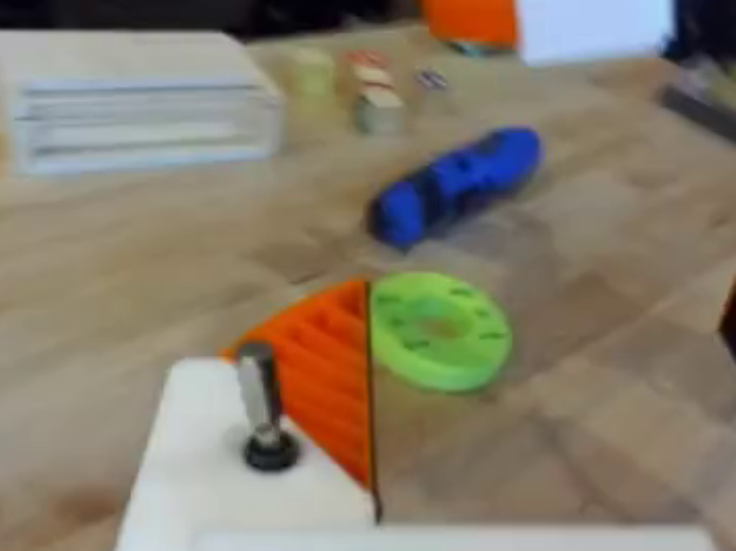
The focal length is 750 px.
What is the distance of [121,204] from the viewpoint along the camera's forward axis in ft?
1.638

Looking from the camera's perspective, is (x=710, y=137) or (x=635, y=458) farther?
(x=710, y=137)

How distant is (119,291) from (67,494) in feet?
0.443

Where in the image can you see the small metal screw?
[260,411]

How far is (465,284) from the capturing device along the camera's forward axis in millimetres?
484

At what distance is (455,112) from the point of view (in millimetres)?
724

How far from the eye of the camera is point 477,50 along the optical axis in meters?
0.867

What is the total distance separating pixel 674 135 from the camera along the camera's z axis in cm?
80.0

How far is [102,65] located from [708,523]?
1.581 feet

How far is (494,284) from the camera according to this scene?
0.522 meters

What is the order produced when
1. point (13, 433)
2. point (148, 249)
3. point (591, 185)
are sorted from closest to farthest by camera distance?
point (13, 433) → point (148, 249) → point (591, 185)

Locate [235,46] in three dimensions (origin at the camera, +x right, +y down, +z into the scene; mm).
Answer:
(-107, -185, 608)

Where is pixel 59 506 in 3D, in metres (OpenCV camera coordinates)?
(-0.133, 0.099, 0.327)

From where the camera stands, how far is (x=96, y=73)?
52.1 centimetres

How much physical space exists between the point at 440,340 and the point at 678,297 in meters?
0.228

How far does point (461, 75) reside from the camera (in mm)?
801

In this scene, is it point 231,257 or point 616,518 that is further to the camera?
point 231,257

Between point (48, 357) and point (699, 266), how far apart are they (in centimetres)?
48.3
